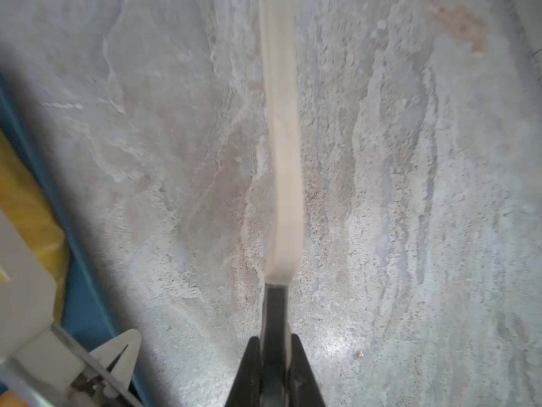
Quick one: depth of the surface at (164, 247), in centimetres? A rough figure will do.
15cm.
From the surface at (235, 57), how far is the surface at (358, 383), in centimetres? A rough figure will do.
22cm.
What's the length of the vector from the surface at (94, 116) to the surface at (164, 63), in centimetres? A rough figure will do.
5cm.
